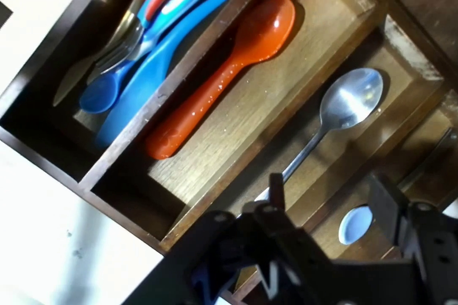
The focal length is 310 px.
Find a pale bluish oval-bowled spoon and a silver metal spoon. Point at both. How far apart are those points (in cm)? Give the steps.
Pale bluish oval-bowled spoon: at (356, 224), depth ≈ 28.2 cm
Silver metal spoon: at (350, 98), depth ≈ 25.3 cm
Offset in the image plane ≈ 11.0 cm
Depth offset = 28.2 - 25.3 = 2.9 cm
Distance = sqrt(offset in the image plane^2 + depth offset^2) = sqrt(11.0^2 + 2.9^2) = 11.4 cm
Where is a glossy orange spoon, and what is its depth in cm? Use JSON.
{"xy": [261, 38], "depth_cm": 23.4}
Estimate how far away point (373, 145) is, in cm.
25.3
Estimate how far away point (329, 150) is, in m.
0.273
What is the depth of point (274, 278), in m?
0.105
